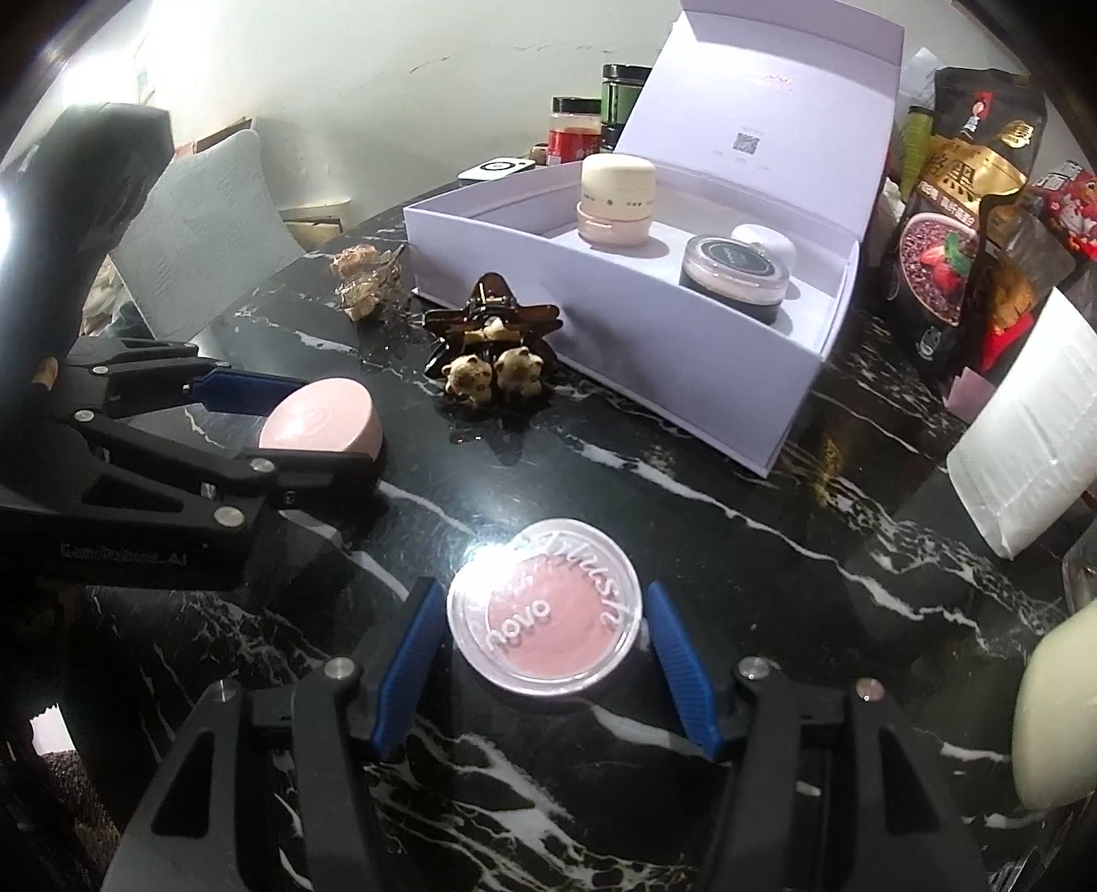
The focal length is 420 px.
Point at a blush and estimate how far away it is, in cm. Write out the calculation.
Position in the image: (565, 642)
Opposite edges: (498, 651), (597, 589)
Size in the image = √((597 - 498)² + (651 - 589)²) = 117 px
Physical size ≈ 3.3 cm
Distance from the camera = focal length · physical size / size in the image = 420 · 3.3 / 117 = 11.8 cm
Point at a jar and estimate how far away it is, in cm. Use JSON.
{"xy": [576, 119], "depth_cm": 34.7}
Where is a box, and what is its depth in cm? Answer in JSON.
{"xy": [760, 143], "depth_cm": 22.4}
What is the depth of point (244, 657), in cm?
10.9
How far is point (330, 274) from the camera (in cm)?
27.3
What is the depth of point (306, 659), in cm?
11.2
